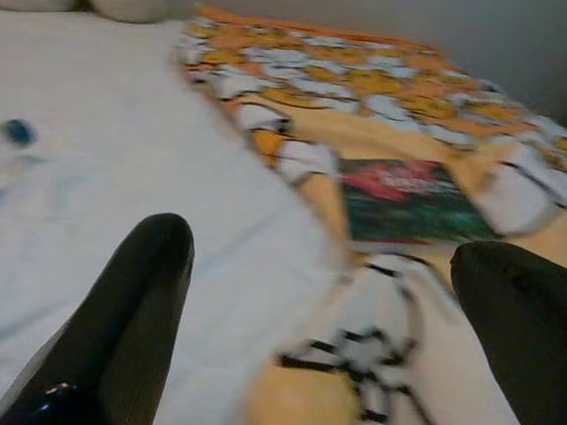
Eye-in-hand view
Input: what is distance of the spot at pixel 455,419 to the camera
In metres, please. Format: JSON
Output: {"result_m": 0.244}
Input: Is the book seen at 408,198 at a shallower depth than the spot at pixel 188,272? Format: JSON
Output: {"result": false}
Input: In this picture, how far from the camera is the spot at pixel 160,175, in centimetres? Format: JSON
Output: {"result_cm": 46.5}
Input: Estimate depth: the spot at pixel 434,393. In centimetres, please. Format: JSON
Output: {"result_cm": 26.0}
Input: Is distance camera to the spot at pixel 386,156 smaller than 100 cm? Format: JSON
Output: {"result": true}
